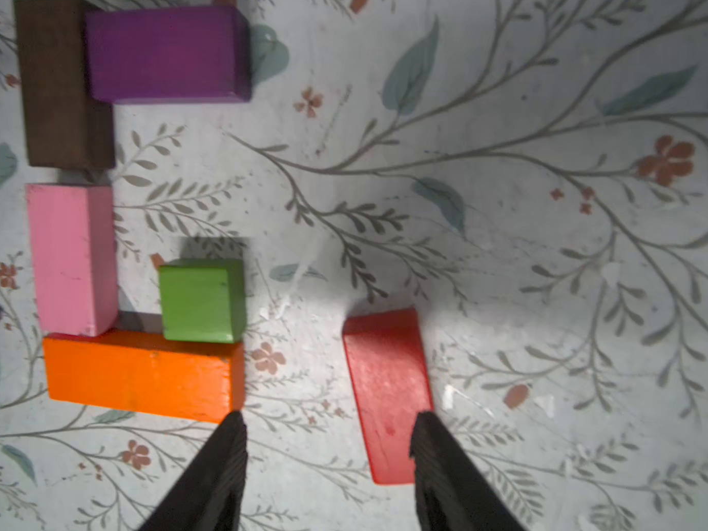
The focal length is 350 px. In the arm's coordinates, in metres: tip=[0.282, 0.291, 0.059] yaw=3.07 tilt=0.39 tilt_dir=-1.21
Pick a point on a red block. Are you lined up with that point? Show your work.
Red block: pixel (381, 339)
Where the gripper would land: (352, 367)
Offset right in the picture ≈ 0.011 m
Offset up in the picture ≈ 0.011 m
Picture right, in the arm's axes = (cos(yaw), sin(yaw)) = (cos(3.07), sin(3.07)) = (-0.997, 0.072)
Picture up, in the arm's axes = (-sin(yaw), cos(yaw)) = (-0.072, -0.997)
Move = offset right × picture right + offset up × picture up = 0.011 × (-0.997, 0.072) + 0.011 × (-0.072, -0.997) = (-0.012, -0.010) m
Target = tip + move = (0.282, 0.291) + (-0.012, -0.010) = (0.270, 0.281) m
Length of the move = √((-0.012)² + (-0.010)²) = 0.016 m
Lined up (within 0.02 m)? 0.016 < 0.02, so yes
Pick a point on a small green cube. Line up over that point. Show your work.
Small green cube: pixel (201, 285)
Where the gripper would land: (352, 367)
Offset right in the picture ≈ -0.059 m
Offset up in the picture ≈ 0.027 m
Picture right, in the arm's axes = (cos(yaw), sin(yaw)) = (cos(3.07), sin(3.07)) = (-0.997, 0.072)
Picture up, in the arm's axes = (-sin(yaw), cos(yaw)) = (-0.072, -0.997)
Move = offset right × picture right + offset up × picture up = -0.059 × (-0.997, 0.072) + 0.027 × (-0.072, -0.997) = (0.057, -0.031) m
Target = tip + move = (0.282, 0.291) + (0.057, -0.031) = (0.339, 0.260) m
Length of the move = √(0.057² + (-0.031)²) = 0.065 m
Lined up to begin with (within 0.02 m)? 0.065 ≥ 0.02, so no
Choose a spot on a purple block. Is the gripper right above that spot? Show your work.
Purple block: pixel (173, 55)
Where the gripper would land: (352, 367)
Offset right in the picture ≈ -0.065 m
Offset up in the picture ≈ 0.107 m
Picture right, in the arm's axes = (cos(yaw), sin(yaw)) = (cos(3.07), sin(3.07)) = (-0.997, 0.072)
Picture up, in the arm's axes = (-sin(yaw), cos(yaw)) = (-0.072, -0.997)
Move = offset right × picture right + offset up × picture up = -0.065 × (-0.997, 0.072) + 0.107 × (-0.072, -0.997) = (0.057, -0.111) m
Target = tip + move = (0.282, 0.291) + (0.057, -0.111) = (0.339, 0.180) m
Length of the move = √(0.057² + (-0.111)²) = 0.125 m
Lined up (within 0.02 m)? 0.125 ≥ 0.02, so no
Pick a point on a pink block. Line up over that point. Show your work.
Pink block: pixel (70, 212)
Where the gripper would land: (352, 367)
Offset right in the picture ≈ -0.116 m
Offset up in the picture ≈ 0.053 m
Picture right, in the arm's axes = (cos(yaw), sin(yaw)) = (cos(3.07), sin(3.07)) = (-0.997, 0.072)
Picture up, in the arm's axes = (-sin(yaw), cos(yaw)) = (-0.072, -0.997)
Move = offset right × picture right + offset up × picture up = -0.116 × (-0.997, 0.072) + 0.053 × (-0.072, -0.997) = (0.112, -0.061) m
Target = tip + move = (0.282, 0.291) + (0.112, -0.061) = (0.394, 0.230) m
Length of the move = √(0.112² + (-0.061)²) = 0.128 m
Lined up to begin with (within 0.02 m)? 0.128 ≥ 0.02, so no
